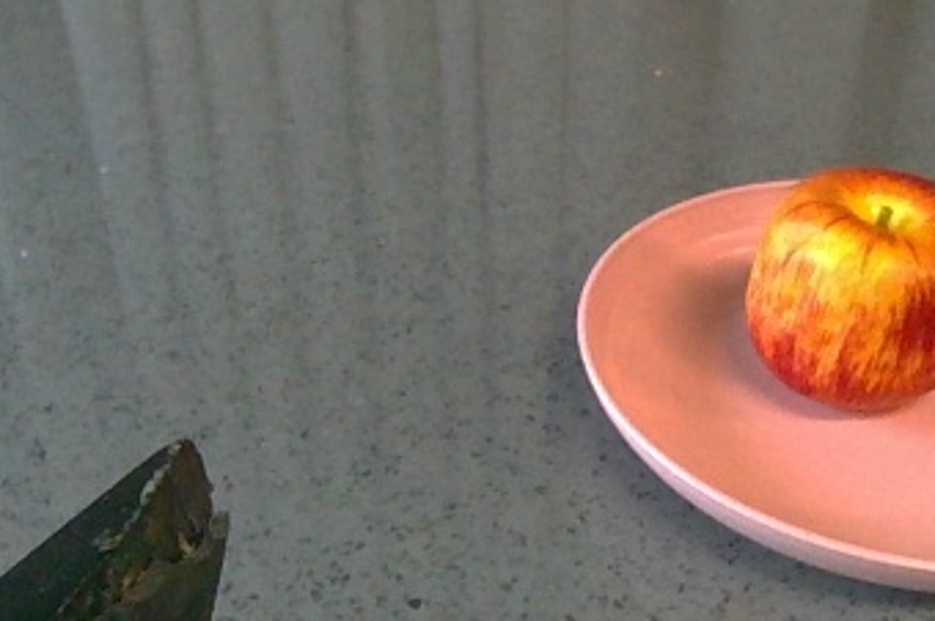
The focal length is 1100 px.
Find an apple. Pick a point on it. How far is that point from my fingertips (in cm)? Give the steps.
Where the fingertips would meet: at (648, 456), depth ≈ 10.2 cm
Apple: at (870, 287), depth ≈ 30.2 cm
Ahead = object depth - fingertip depth = 30.2 - 10.2 = 20.0 cm
Right of the fingertips ≈ 7.9 cm
Down from the fingertips ≈ -0.4 cm
Total distance = √(ahead² + right² + down²) = √(20.0² + 7.9² + (-0.4)²) = 21.5 cm
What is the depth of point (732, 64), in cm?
60.6
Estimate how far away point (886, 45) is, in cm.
63.5
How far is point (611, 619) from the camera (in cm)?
27.2
